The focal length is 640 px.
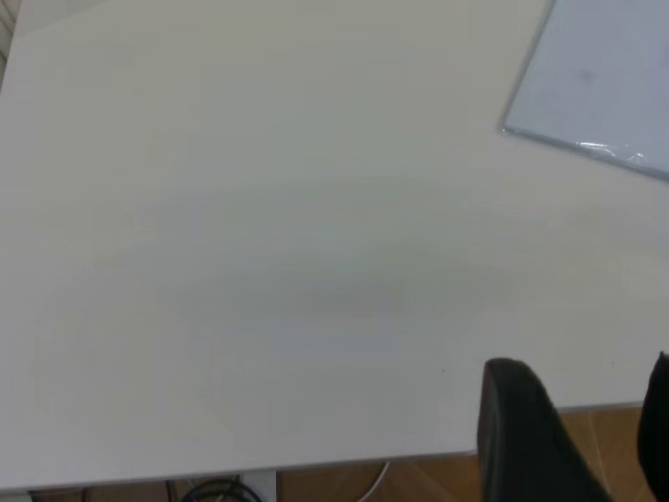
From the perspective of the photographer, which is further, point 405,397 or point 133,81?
point 133,81

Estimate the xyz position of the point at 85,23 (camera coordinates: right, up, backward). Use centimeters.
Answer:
(-25.0, 23.0, -63.0)

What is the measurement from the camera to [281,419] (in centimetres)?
46.6

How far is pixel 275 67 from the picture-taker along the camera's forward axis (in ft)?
1.963

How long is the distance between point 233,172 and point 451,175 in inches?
7.34

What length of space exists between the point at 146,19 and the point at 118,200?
0.201 metres

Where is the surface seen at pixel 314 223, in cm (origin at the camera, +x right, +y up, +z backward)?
(-2.3, 2.9, -53.0)

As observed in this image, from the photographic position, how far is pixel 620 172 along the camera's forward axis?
0.537 m

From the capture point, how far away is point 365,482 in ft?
4.036

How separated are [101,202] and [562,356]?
0.392 m

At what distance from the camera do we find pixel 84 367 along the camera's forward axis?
0.488m

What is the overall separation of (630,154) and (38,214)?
0.500m

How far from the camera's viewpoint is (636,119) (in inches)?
21.77

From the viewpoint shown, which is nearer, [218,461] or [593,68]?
[218,461]

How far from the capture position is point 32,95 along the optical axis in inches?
23.52

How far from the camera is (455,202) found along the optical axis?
1.746 ft

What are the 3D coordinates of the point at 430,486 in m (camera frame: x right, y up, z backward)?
(0.170, -0.438, -1.236)

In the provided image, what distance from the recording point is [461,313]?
1.618 feet

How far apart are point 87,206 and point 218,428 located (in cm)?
22.5
